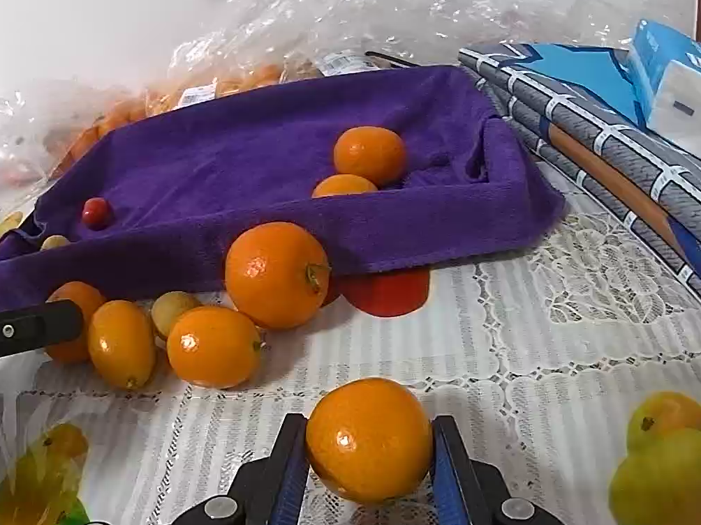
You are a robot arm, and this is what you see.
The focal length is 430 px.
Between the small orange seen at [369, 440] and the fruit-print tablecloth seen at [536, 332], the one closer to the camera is the small orange.
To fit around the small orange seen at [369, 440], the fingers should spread 3 centimeters.
